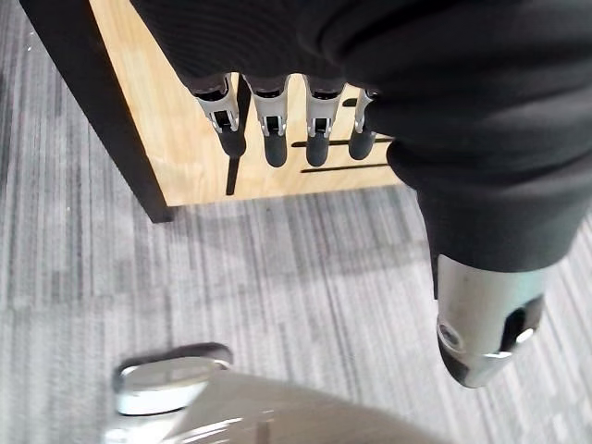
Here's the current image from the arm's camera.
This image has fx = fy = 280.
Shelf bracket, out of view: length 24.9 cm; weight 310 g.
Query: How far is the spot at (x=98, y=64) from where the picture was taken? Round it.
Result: 10 in
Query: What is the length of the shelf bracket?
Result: The shelf bracket is 24.9 cm long.
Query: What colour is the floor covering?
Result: The floor covering is grey.
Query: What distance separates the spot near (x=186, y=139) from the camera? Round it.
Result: 15 in
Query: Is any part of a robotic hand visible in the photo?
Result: Yes, it is.
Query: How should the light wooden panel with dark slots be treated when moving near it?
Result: Approach it slowly and avoid catching the fingertips in the slots or knocking them against its edges.
